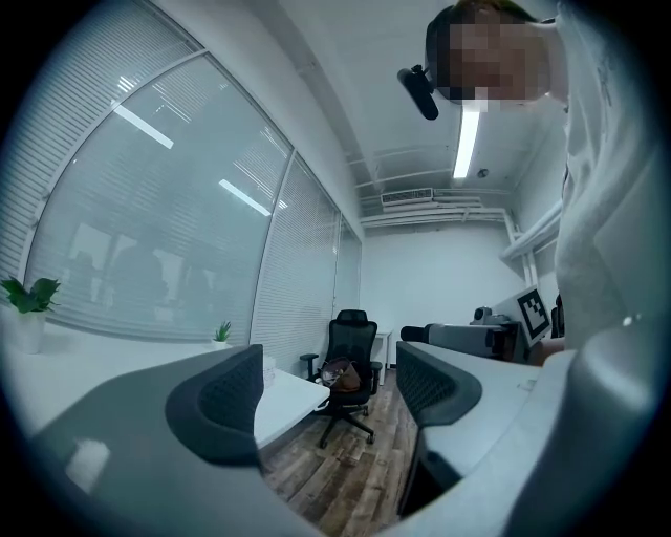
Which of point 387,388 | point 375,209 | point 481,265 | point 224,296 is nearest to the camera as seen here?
point 224,296

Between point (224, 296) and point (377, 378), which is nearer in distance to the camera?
point (224, 296)

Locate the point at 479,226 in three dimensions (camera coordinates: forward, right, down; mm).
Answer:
(2409, 2836, -822)

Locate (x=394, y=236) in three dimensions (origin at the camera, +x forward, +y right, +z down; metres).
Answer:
(3.075, 1.218, -0.640)

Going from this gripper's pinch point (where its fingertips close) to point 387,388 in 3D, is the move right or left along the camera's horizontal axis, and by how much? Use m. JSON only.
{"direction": "right", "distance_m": 0.656}

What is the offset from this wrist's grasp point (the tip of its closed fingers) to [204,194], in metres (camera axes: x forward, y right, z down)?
(0.480, -0.628, -0.404)

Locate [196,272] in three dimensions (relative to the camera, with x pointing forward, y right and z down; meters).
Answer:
(0.574, -0.617, 0.019)

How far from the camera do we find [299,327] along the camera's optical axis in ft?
4.057

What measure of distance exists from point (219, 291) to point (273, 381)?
53.3 centimetres

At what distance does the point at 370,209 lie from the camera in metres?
3.212

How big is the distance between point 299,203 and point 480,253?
316.0cm

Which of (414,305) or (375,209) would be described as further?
(375,209)

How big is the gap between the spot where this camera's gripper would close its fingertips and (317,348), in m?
1.543

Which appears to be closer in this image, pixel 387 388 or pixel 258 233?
pixel 258 233

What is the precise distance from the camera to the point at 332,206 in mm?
1901

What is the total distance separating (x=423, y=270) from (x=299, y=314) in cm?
239.2

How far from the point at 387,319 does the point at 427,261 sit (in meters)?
1.287

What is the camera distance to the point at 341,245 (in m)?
2.098

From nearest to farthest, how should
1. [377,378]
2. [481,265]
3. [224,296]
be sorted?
[224,296]
[377,378]
[481,265]

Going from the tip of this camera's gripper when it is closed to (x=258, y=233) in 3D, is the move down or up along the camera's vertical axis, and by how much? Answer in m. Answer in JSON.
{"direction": "up", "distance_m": 0.267}

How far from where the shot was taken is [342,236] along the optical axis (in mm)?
2162

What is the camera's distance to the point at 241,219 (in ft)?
2.617

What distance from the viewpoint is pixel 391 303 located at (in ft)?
8.836

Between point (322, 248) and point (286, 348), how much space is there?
101.1 cm

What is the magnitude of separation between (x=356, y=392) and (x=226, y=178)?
1516 mm

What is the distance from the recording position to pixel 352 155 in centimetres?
236.6

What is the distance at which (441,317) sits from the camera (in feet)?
7.601
